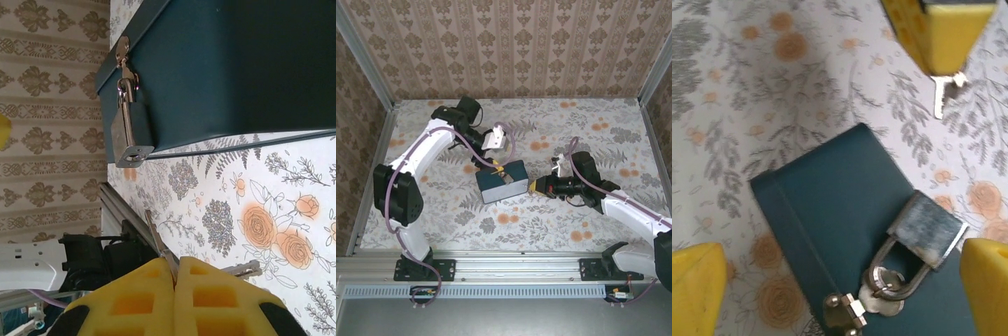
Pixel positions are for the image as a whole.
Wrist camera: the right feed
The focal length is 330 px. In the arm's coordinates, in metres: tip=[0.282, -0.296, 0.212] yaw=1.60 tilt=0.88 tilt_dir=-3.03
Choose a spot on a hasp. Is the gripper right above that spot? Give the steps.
Hasp: at (842, 309)
Where the gripper would land: (858, 266)
Error right in the image ~ -0.009 m
Error up in the image ~ -0.019 m
Image right, in the arm's axes = (cos(yaw), sin(yaw)) = (cos(1.60), sin(1.60)) = (-0.029, 1.000)
Image up, in the arm's axes = (-sin(yaw), cos(yaw)) = (-1.000, -0.029)
Move = error right * image right + error up * image up = -0.009 * (-0.029, 1.000) + (-0.019) * (-1.000, -0.029) = (0.019, -0.008) m
Target = tip + move = (0.282, -0.296) + (0.019, -0.008) = (0.301, -0.304) m
Length of the move = sqrt(0.019**2 + (-0.008)**2) = 0.021 m
Lined up (within 0.02 m)? 0.021 >= 0.02, so no
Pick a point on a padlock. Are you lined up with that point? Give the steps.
Padlock: at (925, 228)
Where the gripper would land: (858, 266)
Error right in the image ~ 0.032 m
Error up in the image ~ 0.015 m
Image right, in the arm's axes = (cos(yaw), sin(yaw)) = (cos(1.60), sin(1.60)) = (-0.029, 1.000)
Image up, in the arm's axes = (-sin(yaw), cos(yaw)) = (-1.000, -0.029)
Move = error right * image right + error up * image up = 0.032 * (-0.029, 1.000) + 0.015 * (-1.000, -0.029) = (-0.016, 0.032) m
Target = tip + move = (0.282, -0.296) + (-0.016, 0.032) = (0.266, -0.264) m
Length of the move = sqrt((-0.016)**2 + 0.032**2) = 0.036 m
Lined up (within 0.02 m)? 0.036 >= 0.02, so no
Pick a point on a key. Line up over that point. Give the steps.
Key: at (942, 96)
Where the gripper would land: (858, 266)
Error right in the image ~ 0.050 m
Error up in the image ~ 0.087 m
Image right, in the arm's axes = (cos(yaw), sin(yaw)) = (cos(1.60), sin(1.60)) = (-0.029, 1.000)
Image up, in the arm's axes = (-sin(yaw), cos(yaw)) = (-1.000, -0.029)
Move = error right * image right + error up * image up = 0.050 * (-0.029, 1.000) + 0.087 * (-1.000, -0.029) = (-0.088, 0.047) m
Target = tip + move = (0.282, -0.296) + (-0.088, 0.047) = (0.194, -0.249) m
Length of the move = sqrt((-0.088)**2 + 0.047**2) = 0.100 m
Lined up already (within 0.02 m)? 0.100 >= 0.02, so no
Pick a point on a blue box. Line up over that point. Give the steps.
Blue box: at (834, 203)
Where the gripper would land: (858, 266)
Error right in the image ~ -0.012 m
Error up in the image ~ 0.031 m
Image right, in the arm's axes = (cos(yaw), sin(yaw)) = (cos(1.60), sin(1.60)) = (-0.029, 1.000)
Image up, in the arm's axes = (-sin(yaw), cos(yaw)) = (-1.000, -0.029)
Move = error right * image right + error up * image up = -0.012 * (-0.029, 1.000) + 0.031 * (-1.000, -0.029) = (-0.031, -0.013) m
Target = tip + move = (0.282, -0.296) + (-0.031, -0.013) = (0.251, -0.309) m
Length of the move = sqrt((-0.031)**2 + (-0.013)**2) = 0.034 m
Lined up already (within 0.02 m)? 0.034 >= 0.02, so no
